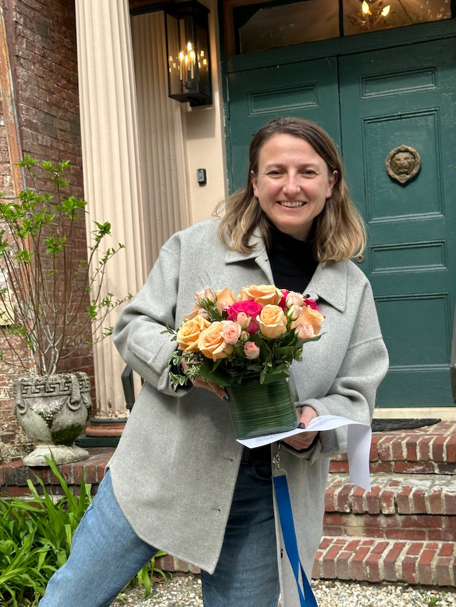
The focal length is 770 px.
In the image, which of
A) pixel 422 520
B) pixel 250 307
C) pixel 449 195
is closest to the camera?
pixel 250 307

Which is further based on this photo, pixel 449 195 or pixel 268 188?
pixel 449 195

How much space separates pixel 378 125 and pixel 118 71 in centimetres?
200

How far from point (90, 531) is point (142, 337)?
541 mm

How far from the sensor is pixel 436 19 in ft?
18.8

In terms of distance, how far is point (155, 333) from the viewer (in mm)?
2036

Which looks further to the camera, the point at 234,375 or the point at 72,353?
the point at 72,353

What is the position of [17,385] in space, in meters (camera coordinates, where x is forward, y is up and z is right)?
(4.88, -0.52, -1.33)

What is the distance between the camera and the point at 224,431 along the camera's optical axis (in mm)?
2051

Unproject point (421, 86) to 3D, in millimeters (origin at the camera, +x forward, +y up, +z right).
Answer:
(5727, 1611, 1430)

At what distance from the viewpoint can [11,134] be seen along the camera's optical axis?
558cm

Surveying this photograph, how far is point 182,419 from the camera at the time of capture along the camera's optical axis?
2.04 m

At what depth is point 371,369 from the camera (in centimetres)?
220

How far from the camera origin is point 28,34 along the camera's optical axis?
18.8ft

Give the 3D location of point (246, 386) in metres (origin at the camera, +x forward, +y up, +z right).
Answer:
(1.86, -0.20, 0.05)

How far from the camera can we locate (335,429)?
6.57 feet

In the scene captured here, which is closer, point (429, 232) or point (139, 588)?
point (139, 588)

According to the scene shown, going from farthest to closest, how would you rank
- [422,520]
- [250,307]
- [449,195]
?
[449,195]
[422,520]
[250,307]

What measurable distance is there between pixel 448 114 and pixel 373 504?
3025 mm

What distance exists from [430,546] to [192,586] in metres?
1.27

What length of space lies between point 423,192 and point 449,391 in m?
1.49

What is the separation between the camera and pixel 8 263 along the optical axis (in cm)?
550

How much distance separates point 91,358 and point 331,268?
4.30m
